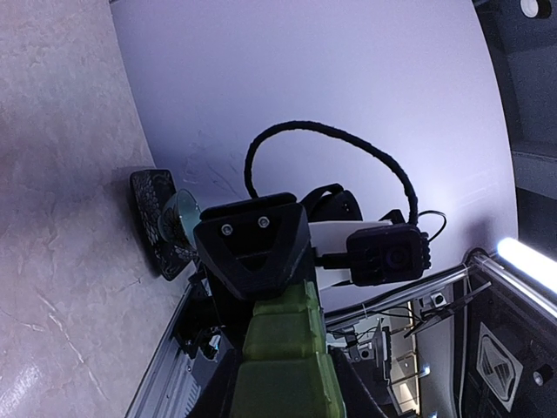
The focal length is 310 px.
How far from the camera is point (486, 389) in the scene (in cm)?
328.3

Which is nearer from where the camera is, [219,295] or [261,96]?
[219,295]

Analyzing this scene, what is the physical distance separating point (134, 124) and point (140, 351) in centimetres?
43.2

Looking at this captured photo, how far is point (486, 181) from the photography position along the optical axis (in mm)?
743

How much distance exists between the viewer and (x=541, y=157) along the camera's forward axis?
180.9 cm

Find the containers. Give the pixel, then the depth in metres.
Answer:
(283, 348), 0.079 metres

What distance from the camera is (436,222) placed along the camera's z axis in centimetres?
76.8

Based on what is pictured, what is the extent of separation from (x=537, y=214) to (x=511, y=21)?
1.79 m

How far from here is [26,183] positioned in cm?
24.8

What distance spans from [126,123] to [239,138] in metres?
0.27

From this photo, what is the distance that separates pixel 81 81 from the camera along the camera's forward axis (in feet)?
1.28

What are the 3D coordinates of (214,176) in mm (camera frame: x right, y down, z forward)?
(-156, -80, 723)

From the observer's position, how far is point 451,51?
65.2 cm

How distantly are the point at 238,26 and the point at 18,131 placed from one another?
0.56m

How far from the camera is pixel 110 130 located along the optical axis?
0.46m

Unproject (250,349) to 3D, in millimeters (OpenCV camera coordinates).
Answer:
(-8, 40, 81)

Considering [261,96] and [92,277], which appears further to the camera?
[261,96]
